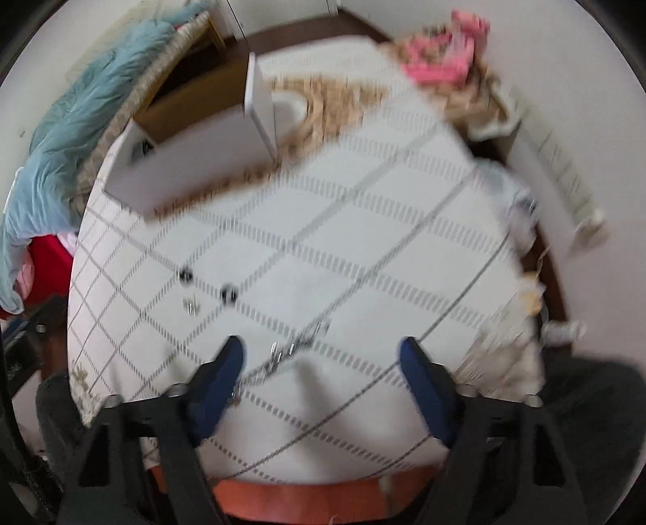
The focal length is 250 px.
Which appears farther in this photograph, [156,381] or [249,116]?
[156,381]

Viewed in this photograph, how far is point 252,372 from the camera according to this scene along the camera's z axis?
0.543ft

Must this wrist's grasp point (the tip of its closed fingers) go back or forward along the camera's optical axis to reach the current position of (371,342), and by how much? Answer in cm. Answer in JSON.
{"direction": "forward", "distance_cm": 2.9}

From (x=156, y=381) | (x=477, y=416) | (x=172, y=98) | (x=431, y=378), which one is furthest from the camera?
(x=172, y=98)

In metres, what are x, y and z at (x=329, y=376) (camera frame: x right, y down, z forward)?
(0.005, 0.068, 0.156)

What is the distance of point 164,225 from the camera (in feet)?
0.73

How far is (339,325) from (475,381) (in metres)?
0.10

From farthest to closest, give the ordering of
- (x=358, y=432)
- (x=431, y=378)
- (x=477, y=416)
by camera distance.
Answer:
(x=358, y=432)
(x=431, y=378)
(x=477, y=416)

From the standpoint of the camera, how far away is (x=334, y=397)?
152 mm

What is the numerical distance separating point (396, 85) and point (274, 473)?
0.40 m

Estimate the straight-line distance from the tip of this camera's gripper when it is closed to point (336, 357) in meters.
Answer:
0.04

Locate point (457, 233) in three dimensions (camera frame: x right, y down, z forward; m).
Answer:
(0.102, -0.031, 0.166)

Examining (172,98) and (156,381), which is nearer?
(156,381)

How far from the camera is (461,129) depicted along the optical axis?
0.48m

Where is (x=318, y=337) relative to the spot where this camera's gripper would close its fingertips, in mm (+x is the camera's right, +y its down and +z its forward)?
(-3, 6, 36)

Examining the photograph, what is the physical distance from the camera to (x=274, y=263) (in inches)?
7.29

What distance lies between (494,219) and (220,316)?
0.23 metres

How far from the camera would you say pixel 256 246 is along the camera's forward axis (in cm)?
19.2

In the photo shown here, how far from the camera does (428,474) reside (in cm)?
12.2

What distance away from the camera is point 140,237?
0.23 metres

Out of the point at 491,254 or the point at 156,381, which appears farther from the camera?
the point at 156,381

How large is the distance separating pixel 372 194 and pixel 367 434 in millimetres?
177

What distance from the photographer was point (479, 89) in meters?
0.46

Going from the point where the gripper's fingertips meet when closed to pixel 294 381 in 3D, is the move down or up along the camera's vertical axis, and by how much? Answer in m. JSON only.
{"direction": "down", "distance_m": 0.037}

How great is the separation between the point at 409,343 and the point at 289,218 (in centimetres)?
13.5

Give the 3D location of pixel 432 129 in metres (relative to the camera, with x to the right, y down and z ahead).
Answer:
(0.108, -0.141, 0.196)

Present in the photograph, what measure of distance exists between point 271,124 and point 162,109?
0.503 ft
